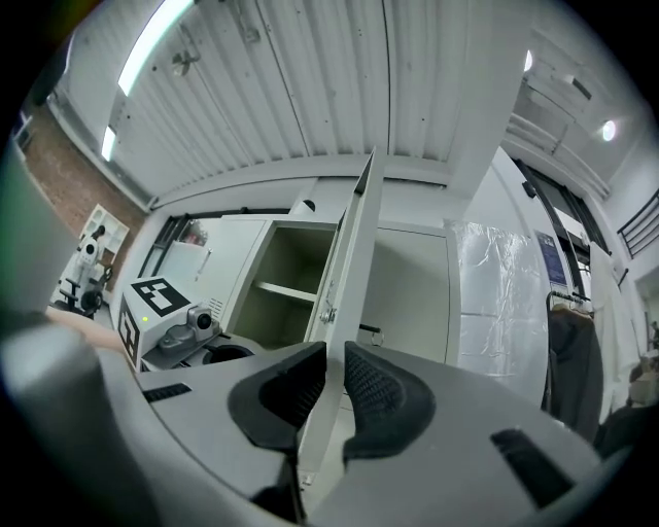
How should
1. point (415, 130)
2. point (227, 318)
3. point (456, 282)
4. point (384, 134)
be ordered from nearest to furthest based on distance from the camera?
point (456, 282), point (227, 318), point (415, 130), point (384, 134)

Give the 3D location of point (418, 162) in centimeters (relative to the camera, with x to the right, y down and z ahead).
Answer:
(71.8, -81.2, 105.9)

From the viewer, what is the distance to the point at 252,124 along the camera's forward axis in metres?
1.085

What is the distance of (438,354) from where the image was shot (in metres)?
0.263

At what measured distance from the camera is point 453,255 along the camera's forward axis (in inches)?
13.60

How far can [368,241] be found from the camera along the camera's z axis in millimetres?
132

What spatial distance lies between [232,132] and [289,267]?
5.366 feet

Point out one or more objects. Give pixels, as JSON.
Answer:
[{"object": "open pale grey door", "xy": [351, 268]}]

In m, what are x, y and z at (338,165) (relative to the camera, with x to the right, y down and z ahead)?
(0.063, -0.816, 1.210)

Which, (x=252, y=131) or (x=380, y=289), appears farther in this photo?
(x=252, y=131)

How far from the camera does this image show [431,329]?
28.8 cm

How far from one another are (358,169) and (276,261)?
1064 millimetres

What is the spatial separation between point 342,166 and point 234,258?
3.769ft

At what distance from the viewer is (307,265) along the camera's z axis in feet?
2.673

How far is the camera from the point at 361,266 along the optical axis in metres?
0.125

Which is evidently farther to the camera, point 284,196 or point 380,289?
point 284,196

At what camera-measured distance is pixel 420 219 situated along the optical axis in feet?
3.188

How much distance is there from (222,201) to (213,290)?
206.1 cm
